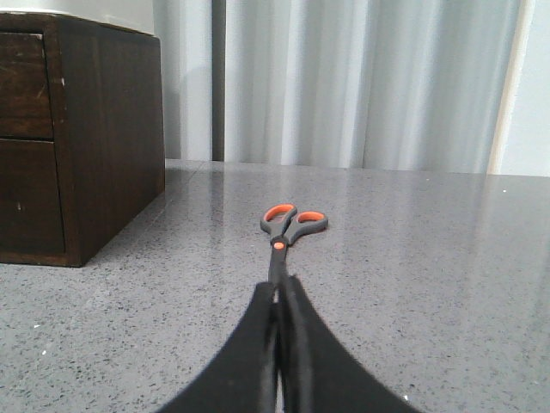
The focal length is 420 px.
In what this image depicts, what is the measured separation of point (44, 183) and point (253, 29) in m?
0.502

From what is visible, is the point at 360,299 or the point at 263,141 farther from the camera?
the point at 263,141

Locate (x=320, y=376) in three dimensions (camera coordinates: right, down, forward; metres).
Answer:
(0.008, 0.029, 0.070)

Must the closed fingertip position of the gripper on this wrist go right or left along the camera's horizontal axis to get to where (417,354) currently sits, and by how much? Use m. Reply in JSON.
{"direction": "right", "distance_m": 0.095}

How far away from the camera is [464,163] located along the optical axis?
803mm

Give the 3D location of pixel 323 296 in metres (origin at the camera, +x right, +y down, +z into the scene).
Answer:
(0.043, 0.083, 0.354)

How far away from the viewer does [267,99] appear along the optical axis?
30.66 inches

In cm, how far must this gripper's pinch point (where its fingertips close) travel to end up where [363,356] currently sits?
19.2

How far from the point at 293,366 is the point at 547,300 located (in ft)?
1.230

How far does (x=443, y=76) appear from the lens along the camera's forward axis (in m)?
0.758

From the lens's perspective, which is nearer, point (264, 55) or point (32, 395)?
point (32, 395)

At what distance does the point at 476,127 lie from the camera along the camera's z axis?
2.557 ft

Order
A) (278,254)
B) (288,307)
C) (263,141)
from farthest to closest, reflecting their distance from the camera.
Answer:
(263,141), (278,254), (288,307)

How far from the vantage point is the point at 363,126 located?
0.786 meters

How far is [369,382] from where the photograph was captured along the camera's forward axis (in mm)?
68

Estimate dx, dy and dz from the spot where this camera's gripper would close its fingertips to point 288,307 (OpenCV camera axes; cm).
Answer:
(0.1, -0.7, -2.1)

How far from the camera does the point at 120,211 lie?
458 millimetres

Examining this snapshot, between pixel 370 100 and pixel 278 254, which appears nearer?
pixel 278 254

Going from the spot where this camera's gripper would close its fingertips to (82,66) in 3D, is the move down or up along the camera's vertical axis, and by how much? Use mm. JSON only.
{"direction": "up", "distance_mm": 140}

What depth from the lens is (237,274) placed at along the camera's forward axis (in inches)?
15.07

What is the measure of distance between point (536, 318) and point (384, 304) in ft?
0.387

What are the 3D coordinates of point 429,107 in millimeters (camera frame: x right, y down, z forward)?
(283, -161, 768)

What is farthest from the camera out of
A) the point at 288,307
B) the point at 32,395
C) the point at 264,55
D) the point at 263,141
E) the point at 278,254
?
the point at 263,141

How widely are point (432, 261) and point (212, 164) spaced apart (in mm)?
468

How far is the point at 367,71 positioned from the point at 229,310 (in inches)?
21.86

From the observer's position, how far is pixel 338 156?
80.3 cm

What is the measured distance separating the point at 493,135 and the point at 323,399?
2.740ft
